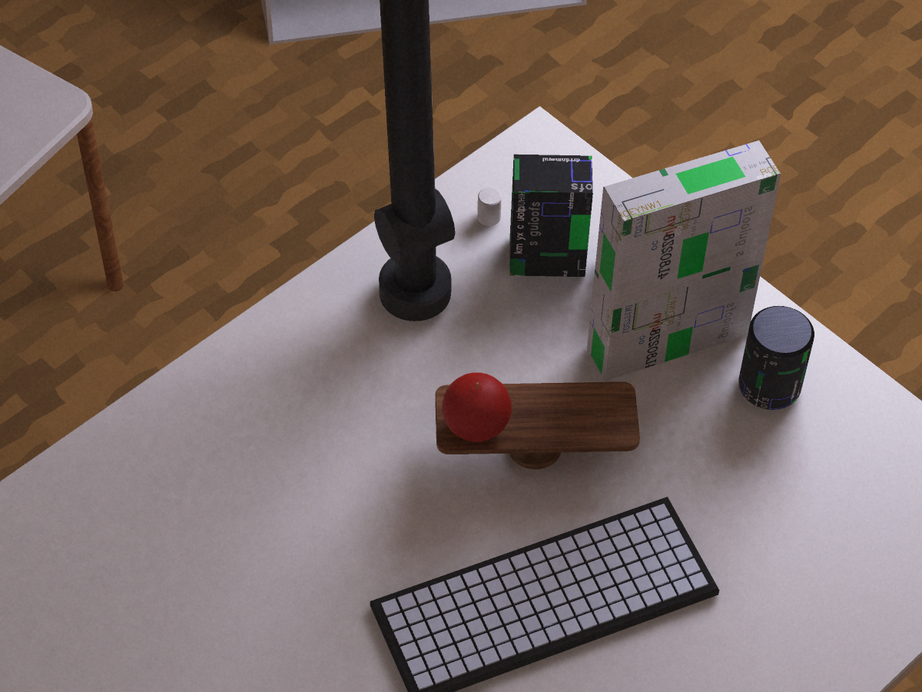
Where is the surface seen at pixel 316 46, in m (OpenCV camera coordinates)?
(-0.279, -0.577, 3.976)

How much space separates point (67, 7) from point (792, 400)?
6.976 feet

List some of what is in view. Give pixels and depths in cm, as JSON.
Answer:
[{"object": "cylinder", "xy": [489, 206], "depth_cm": 253.6}, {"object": "box", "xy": [680, 258], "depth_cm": 228.9}]

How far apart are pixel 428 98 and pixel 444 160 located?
62.37 inches

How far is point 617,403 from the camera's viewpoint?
2332 millimetres

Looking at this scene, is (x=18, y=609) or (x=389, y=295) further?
(x=389, y=295)

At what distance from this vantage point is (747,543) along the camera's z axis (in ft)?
7.537

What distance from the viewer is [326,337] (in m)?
2.462

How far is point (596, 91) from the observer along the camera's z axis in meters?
3.913

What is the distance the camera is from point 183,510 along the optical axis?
7.596 feet

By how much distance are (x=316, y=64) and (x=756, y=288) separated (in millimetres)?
1735

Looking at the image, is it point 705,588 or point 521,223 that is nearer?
point 705,588

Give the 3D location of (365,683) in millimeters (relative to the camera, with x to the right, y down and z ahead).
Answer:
(-102, 358, 2189)

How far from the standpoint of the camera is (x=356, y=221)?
12.188 feet

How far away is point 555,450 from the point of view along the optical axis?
2.297 m

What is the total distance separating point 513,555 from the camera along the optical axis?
7.443 feet

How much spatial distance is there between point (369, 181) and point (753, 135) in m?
0.722

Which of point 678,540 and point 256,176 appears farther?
point 256,176
